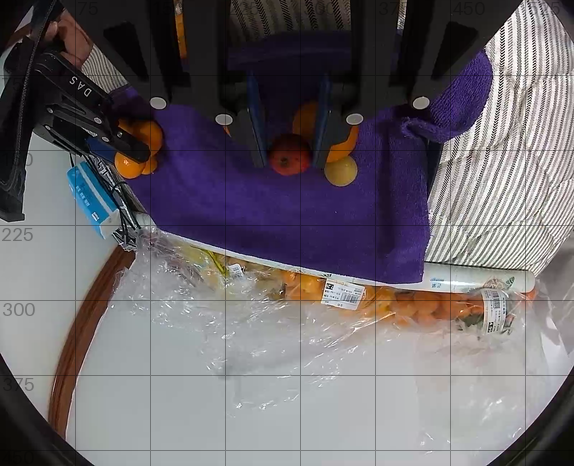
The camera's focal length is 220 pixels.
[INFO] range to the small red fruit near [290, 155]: 4.4 in
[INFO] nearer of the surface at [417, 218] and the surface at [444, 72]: The surface at [444, 72]
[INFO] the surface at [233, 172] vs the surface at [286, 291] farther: The surface at [286, 291]
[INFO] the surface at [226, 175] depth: 8.5 in
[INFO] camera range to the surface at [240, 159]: 7.6 in
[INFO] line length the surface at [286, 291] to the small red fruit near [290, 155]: 9.9 in
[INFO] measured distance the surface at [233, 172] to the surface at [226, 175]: 0.4 in
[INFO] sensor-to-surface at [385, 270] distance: 7.7 in
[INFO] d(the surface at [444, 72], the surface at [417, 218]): 4.3 in
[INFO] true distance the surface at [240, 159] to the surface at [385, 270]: 6.8 in
